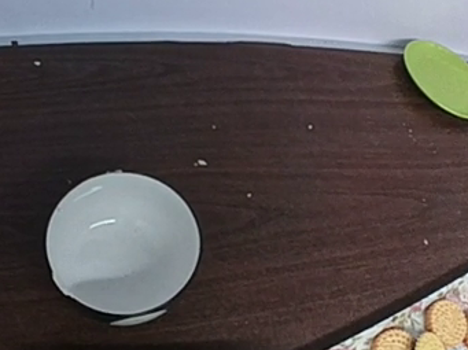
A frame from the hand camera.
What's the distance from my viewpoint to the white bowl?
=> 367 mm.
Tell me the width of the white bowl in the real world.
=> Around 111 mm across.
